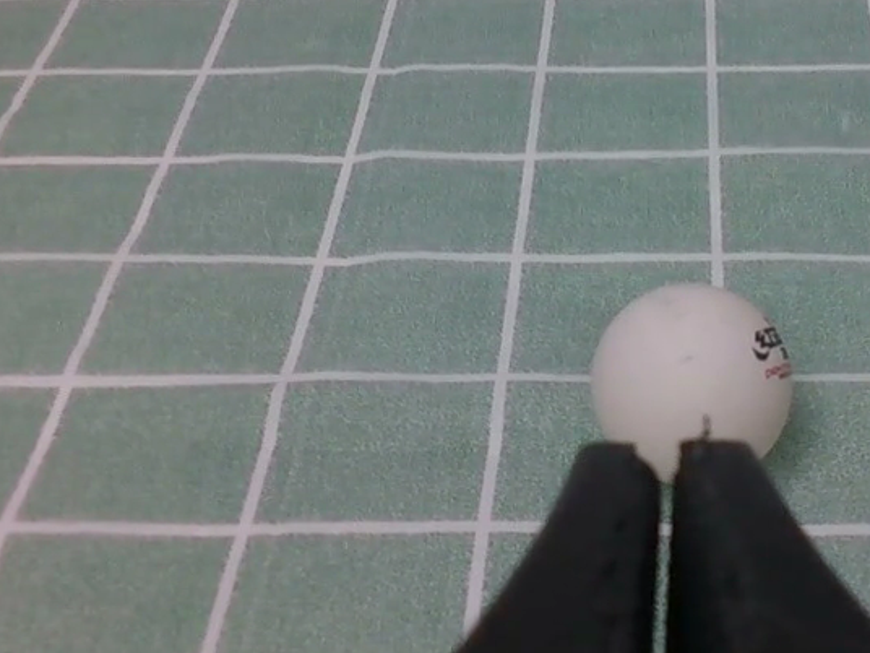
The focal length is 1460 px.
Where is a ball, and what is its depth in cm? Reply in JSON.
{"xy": [693, 358], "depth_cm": 26.9}
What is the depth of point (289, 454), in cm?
29.2
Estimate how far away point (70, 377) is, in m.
0.31
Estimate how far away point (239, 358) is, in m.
0.31
